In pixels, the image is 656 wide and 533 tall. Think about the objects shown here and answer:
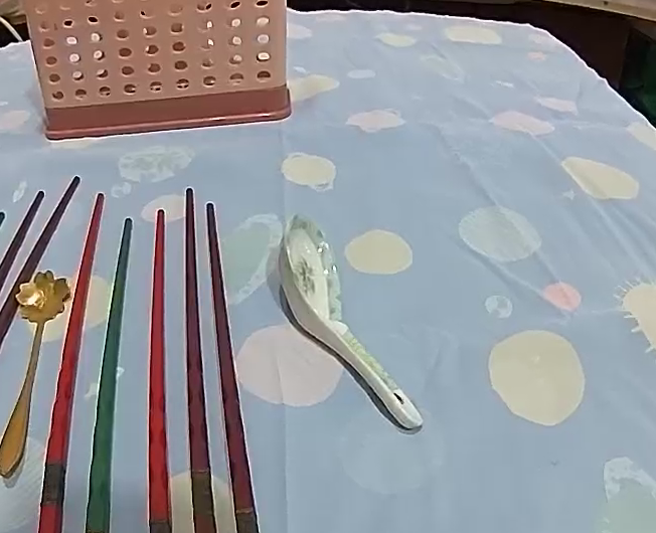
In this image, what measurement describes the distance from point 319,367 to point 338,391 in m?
0.015

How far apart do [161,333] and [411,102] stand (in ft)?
0.949

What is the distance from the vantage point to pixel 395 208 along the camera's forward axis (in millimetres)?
352

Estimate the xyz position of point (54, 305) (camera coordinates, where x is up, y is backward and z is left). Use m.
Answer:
(-0.015, -0.287, 0.134)

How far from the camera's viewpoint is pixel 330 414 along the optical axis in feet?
0.783

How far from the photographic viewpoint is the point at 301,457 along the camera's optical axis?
22.3cm

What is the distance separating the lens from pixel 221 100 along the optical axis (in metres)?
0.436

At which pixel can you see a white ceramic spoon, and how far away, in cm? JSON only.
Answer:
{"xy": [314, 288], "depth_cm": 28.5}

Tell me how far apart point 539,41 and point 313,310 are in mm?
525

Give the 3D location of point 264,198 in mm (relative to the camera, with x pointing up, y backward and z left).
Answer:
(40, -361, 37)

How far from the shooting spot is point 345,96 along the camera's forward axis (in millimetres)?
478

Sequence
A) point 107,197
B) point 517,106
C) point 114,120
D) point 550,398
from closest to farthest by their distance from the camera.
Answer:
1. point 550,398
2. point 107,197
3. point 114,120
4. point 517,106

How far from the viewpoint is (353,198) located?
0.360 m

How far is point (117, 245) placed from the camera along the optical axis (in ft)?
1.081

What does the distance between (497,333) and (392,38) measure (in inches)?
16.93

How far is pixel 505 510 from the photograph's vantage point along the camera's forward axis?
0.667ft

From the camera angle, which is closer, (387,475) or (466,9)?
(387,475)

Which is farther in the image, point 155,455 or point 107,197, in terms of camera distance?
point 107,197

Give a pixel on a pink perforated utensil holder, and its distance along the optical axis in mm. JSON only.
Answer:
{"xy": [165, 23], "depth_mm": 395}

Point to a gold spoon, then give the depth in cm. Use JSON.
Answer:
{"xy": [29, 375], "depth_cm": 25.5}
